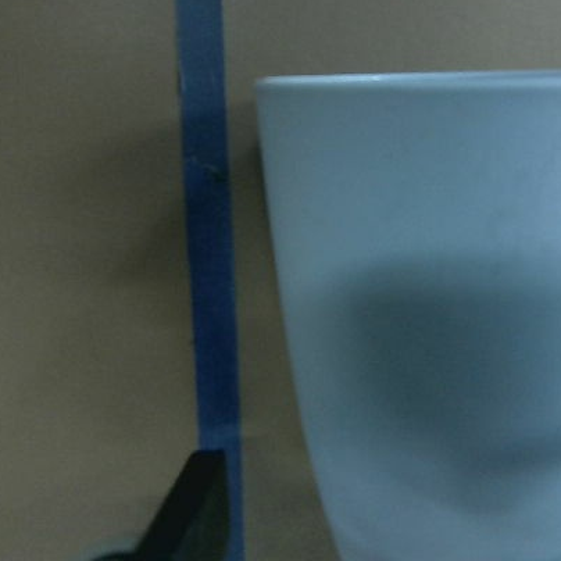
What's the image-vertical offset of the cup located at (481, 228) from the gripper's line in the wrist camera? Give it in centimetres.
up 6.2
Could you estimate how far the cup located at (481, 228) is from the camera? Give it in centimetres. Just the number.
12.3
